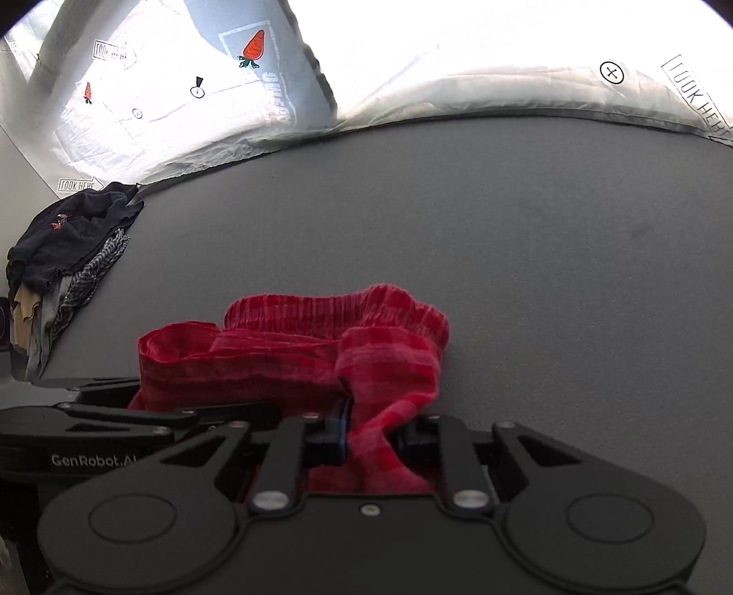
**What's the camera's distance to the white printed sheet located at <412, 68>, in m?**
0.316 metres

**Where along the depth axis is the surface at <178, 403>, counting from the camera, in m?**
0.131 metres

**What's the distance to the surface at <386, 236> from the camera position, in m?**
0.256 metres

**Report the depth value at the surface at <400, 458>. I need it in m.**
0.093 metres

**How far does the camera sit from the surface at <423, 444>, in m?**
0.090 metres

**What's the 3D distance the white printed sheet located at <412, 68> to the surface at <181, 487>, in m?**
0.424 metres

